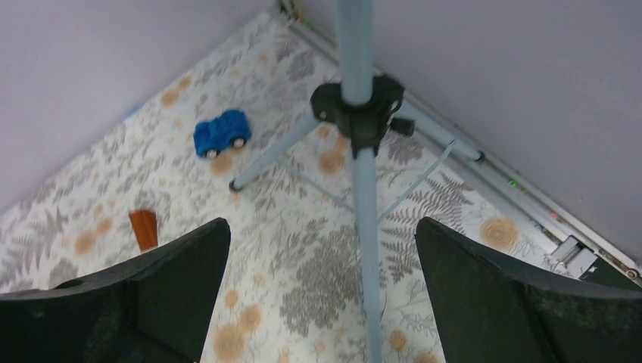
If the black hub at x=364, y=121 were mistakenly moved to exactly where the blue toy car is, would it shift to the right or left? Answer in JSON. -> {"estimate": "left"}
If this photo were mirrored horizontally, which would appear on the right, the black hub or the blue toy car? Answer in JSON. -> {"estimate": "the blue toy car"}
